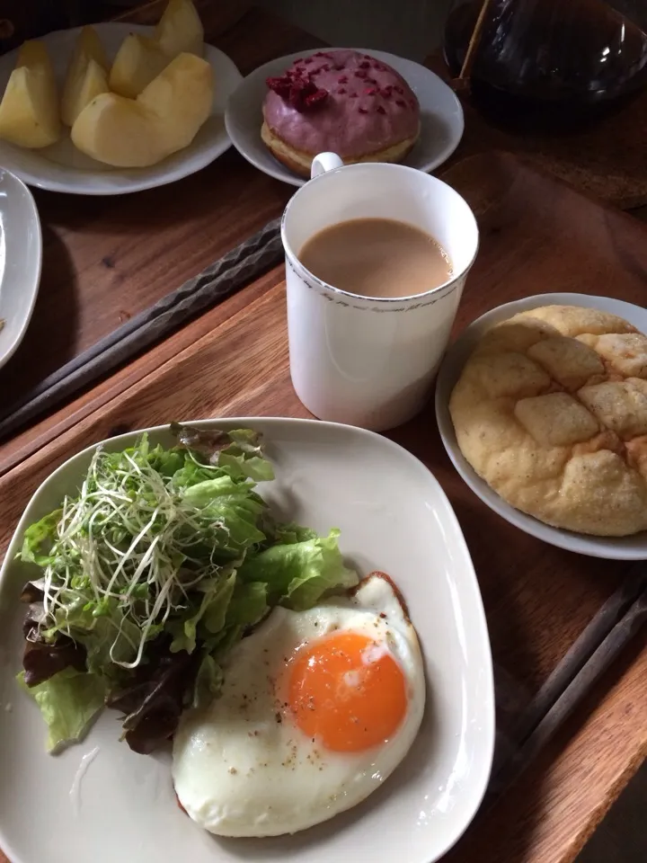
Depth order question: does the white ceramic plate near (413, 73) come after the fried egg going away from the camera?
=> yes
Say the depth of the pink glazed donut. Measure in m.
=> around 0.570 m
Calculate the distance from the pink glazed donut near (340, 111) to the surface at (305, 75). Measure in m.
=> around 0.035 m
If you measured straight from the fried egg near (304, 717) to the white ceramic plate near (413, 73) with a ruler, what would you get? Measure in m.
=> around 0.392 m
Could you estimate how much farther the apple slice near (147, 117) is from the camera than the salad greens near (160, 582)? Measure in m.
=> around 0.159 m
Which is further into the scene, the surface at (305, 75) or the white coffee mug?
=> the surface at (305, 75)
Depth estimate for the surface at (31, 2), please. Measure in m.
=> around 0.637 m
